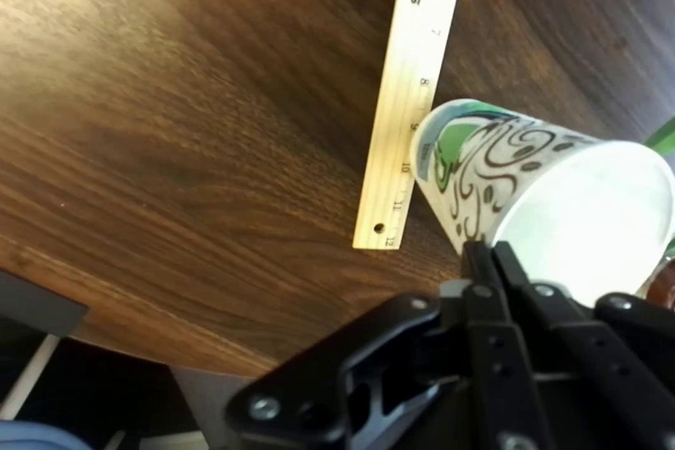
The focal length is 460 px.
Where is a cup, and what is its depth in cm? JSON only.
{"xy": [531, 185], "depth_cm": 16.2}
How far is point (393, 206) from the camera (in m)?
0.28
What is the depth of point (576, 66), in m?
0.28
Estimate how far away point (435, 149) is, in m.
0.24
